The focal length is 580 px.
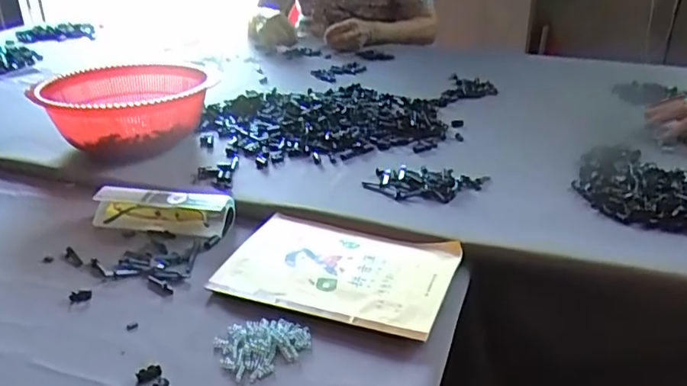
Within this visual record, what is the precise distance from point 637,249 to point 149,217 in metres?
0.51

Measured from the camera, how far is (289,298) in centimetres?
51.6

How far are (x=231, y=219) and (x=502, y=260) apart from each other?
0.976ft

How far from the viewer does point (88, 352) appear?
477mm

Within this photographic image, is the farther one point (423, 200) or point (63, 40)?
point (63, 40)

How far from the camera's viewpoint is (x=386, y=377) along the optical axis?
1.448 feet

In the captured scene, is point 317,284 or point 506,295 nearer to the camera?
point 317,284

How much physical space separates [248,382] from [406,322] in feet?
0.45

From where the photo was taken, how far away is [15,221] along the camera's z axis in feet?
2.21

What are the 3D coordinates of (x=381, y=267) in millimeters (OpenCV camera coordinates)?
(36, 70, 550)

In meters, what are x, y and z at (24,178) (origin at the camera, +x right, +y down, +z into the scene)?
(-0.428, -0.020, 0.777)

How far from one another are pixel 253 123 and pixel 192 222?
0.966 ft

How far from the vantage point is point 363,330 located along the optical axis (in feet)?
1.57

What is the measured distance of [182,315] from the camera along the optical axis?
20.42 inches

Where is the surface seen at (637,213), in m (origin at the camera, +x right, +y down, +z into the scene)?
(0.311, 0.022, 0.616)

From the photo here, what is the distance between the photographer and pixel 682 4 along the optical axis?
246.5cm

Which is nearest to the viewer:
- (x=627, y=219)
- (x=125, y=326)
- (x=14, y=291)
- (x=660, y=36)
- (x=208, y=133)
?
(x=125, y=326)

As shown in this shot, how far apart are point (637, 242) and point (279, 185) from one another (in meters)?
0.41

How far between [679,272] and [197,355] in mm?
436

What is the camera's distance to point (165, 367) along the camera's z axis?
0.45m

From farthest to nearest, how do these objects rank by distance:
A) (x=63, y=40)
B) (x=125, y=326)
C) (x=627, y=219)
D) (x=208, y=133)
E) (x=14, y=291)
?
(x=63, y=40) → (x=208, y=133) → (x=627, y=219) → (x=14, y=291) → (x=125, y=326)

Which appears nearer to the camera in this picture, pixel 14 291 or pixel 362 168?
pixel 14 291

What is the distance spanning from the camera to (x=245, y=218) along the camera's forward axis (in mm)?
667
